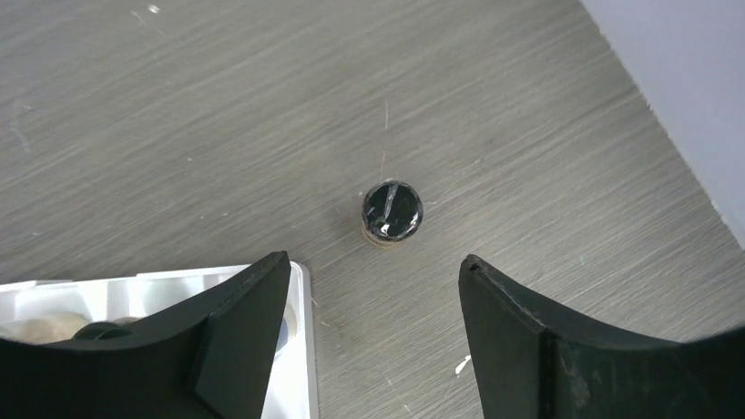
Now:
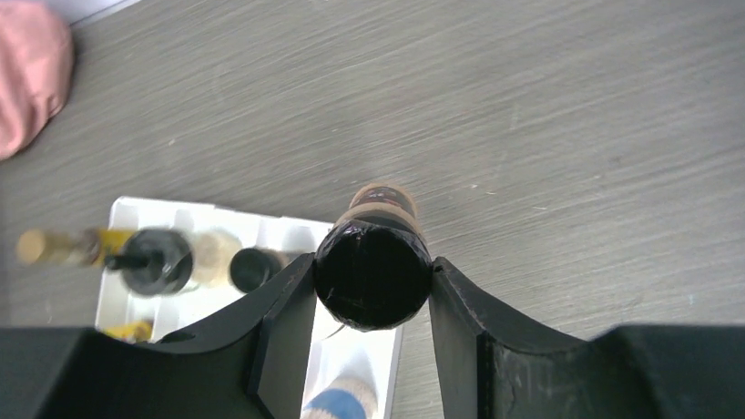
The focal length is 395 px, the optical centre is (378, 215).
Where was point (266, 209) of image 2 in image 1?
[116, 271]
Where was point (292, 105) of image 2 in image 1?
[130, 137]
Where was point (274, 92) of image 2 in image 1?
[102, 126]
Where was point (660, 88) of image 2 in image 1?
[512, 70]
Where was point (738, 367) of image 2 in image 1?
on the gripper
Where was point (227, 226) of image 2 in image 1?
[63, 302]
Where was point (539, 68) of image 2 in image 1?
[400, 63]
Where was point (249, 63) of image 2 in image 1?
[60, 95]
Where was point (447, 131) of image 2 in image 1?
[320, 140]
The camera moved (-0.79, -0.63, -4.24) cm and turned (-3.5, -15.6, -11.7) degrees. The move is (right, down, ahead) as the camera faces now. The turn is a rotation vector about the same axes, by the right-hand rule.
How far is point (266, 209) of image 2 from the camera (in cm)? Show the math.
In image 1: (116, 271)
Lens distortion: small
Without the rotation = (116, 271) rotated by (3.5, 15.6, 11.7) degrees = (247, 204)
Disparity in x = 247 - 266 = -19 px
Pixels from centre = 247 - 378 = -131 px
Depth = (focal length * move right - pixels from centre * move ahead) / disparity = (395 * (-0.79) - (-131) * (-4.24)) / (-19) = (-312.05 - 555.44) / (-19) = -867.49 / (-19) = 45.7 cm
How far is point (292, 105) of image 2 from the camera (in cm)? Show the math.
In image 1: (130, 137)
Lens distortion: small
Without the rotation = (130, 137) rotated by (3.5, 15.6, 11.7) degrees = (278, 88)
Disparity in y = 88 - 105 = -17 px
Pixels from centre = 88 - 215 = -127 px
Depth = (focal length * move down - pixels from centre * move ahead) / disparity = (395 * (-0.63) - (-127) * (-4.24)) / (-17) = (-248.85 - 538.48) / (-17) = -787.33 / (-17) = 46.3 cm
